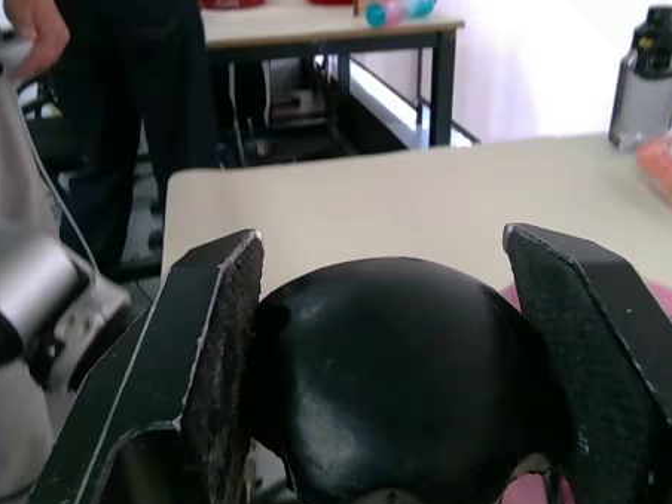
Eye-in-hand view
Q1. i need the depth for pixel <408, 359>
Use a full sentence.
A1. From where the picture was taken, pixel <408, 359> is about 7.3cm away.

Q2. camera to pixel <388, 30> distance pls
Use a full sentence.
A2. From the lens, pixel <388, 30> is about 145.1cm away.

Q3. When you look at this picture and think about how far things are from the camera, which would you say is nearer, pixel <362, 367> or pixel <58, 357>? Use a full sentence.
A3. Between pixel <362, 367> and pixel <58, 357>, the one more in the foreground is pixel <362, 367>.

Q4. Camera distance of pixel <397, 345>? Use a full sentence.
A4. Relative to the camera, pixel <397, 345> sits at a depth of 7.4cm.

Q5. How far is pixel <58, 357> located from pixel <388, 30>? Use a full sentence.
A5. Taking depth into account, pixel <58, 357> and pixel <388, 30> are 131.6cm apart.

